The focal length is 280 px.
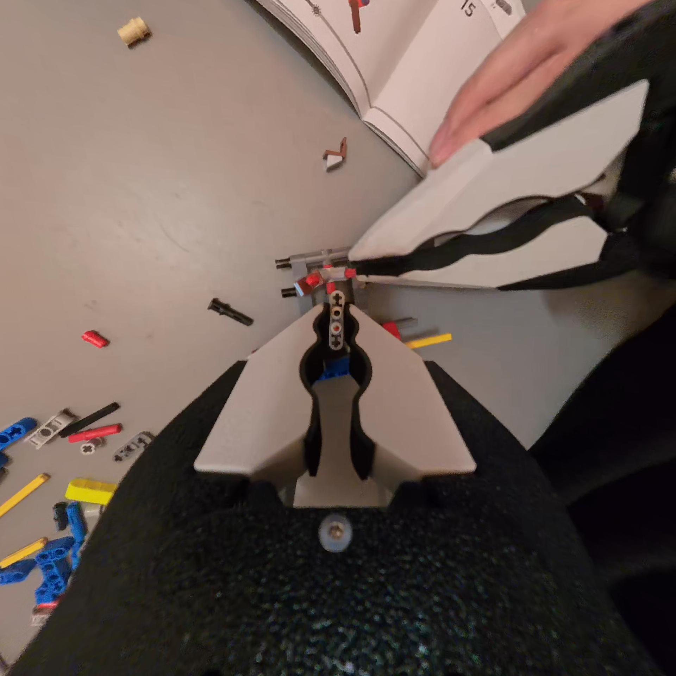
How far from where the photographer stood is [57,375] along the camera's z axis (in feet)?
0.494

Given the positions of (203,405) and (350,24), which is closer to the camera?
(203,405)

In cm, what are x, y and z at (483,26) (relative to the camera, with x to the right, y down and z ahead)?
(8.1, -17.4, 15.8)

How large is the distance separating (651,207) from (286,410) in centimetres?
14.6

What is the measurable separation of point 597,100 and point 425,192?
5.0cm

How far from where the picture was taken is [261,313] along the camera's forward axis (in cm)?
16.9

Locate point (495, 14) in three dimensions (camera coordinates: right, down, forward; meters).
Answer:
(0.088, -0.180, 0.158)

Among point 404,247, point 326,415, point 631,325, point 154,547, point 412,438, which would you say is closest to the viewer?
point 154,547

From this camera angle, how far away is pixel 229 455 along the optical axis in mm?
67

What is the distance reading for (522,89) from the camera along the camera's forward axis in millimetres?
106

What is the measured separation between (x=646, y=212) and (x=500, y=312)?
109 millimetres

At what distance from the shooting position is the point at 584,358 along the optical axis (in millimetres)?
241

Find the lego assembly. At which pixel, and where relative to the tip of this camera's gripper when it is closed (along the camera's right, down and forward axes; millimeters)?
(321, 278), offset (-9, -17, -2)

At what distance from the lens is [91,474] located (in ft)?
0.546

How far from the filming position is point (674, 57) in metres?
0.075

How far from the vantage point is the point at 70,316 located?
5.75 inches

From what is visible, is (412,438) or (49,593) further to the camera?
(49,593)

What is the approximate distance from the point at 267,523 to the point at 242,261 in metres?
0.139
